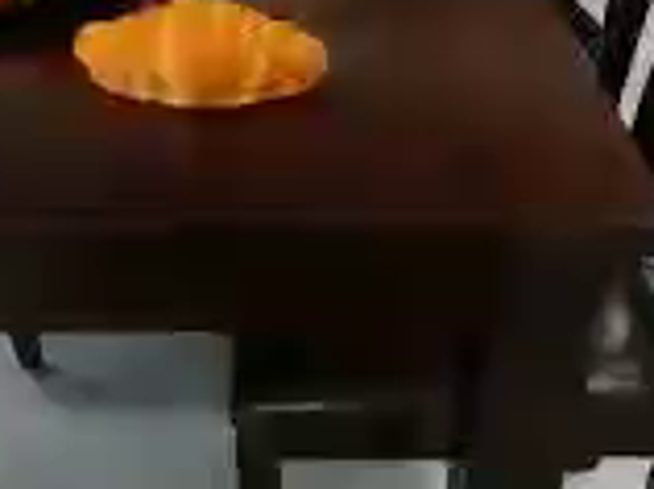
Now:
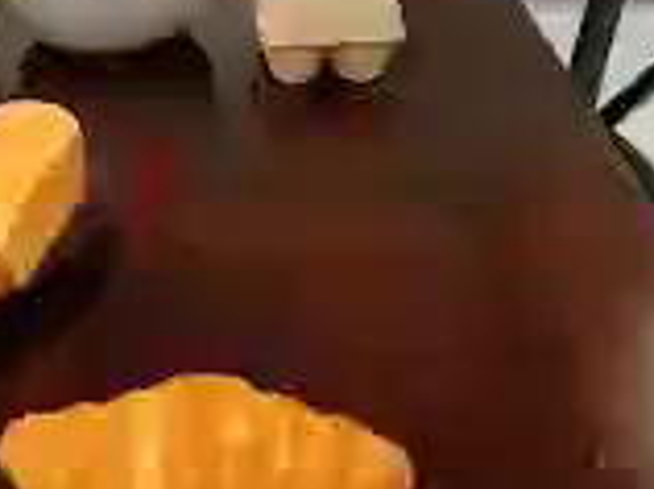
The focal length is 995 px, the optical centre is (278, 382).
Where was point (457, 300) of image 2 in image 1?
[377, 5]
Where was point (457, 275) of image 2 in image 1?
out of view
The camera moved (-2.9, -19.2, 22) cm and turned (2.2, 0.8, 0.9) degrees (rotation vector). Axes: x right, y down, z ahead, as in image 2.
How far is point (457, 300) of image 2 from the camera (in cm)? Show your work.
In image 1: (377, 5)
Lens distortion: small
Corrected for the turn = (377, 5) rotated by (-2.2, -0.8, -0.9) degrees = (356, 47)
Parallax in y = 47 - 300 = -253 px
Pixels from centre = 47 - 382 = -335 px
Depth = (focal length * move down - pixels from centre * move ahead) / parallax = (995 * (-19.2) - (-335) * 22) / (-253) = (-19104 - (-7370)) / (-253) = -11734 / (-253) = 46.4 cm
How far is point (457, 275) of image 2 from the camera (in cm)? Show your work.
In image 1: out of view, so can't triangulate
Depth by eye: about 47.8 cm
